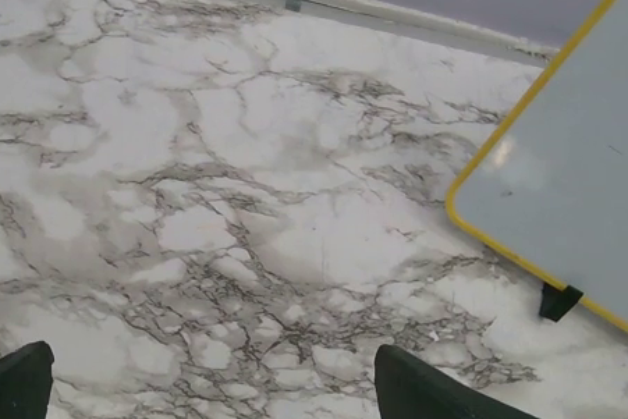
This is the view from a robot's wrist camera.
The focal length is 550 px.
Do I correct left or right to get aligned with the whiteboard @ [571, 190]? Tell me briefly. Easy: right.
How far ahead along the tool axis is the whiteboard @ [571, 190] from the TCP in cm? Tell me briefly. Something like 22.4 cm.
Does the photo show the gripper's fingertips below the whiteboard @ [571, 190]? Yes.
